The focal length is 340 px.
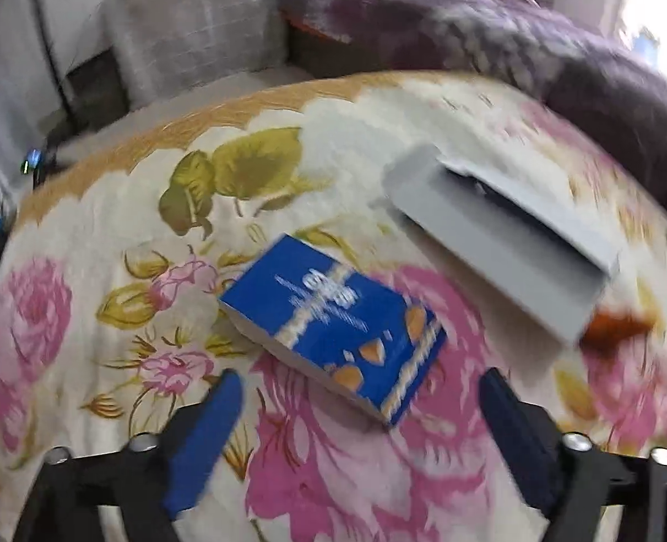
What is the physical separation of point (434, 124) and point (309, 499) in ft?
1.009

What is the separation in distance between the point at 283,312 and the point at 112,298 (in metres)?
0.129

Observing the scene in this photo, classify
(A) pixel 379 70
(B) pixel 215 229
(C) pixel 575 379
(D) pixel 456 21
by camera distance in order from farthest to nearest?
1. (A) pixel 379 70
2. (D) pixel 456 21
3. (B) pixel 215 229
4. (C) pixel 575 379

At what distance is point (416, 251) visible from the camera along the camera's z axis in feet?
0.662

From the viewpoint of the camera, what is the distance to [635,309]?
15.7 centimetres

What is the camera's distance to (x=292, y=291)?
0.532 ft

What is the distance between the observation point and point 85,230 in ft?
0.771

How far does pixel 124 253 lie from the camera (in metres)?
0.214

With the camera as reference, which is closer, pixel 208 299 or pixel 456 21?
pixel 208 299

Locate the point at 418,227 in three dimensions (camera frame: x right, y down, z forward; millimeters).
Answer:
(55, -29, 213)

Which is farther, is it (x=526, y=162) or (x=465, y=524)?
(x=526, y=162)

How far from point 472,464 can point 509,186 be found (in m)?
0.154

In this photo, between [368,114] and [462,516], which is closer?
[462,516]

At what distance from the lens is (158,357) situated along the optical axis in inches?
6.52

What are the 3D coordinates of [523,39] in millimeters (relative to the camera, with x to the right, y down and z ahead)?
(274, -356, 363)

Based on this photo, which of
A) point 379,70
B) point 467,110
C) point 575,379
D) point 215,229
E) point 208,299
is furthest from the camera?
point 379,70

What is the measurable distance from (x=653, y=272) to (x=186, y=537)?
34.3cm

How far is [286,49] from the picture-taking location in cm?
113.5

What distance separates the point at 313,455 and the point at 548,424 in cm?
10.0

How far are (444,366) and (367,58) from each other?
76.6 cm

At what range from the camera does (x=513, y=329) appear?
0.164 metres

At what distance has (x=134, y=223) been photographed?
0.232 m

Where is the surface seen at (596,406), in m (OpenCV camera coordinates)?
(0.139, 0.072, 0.130)
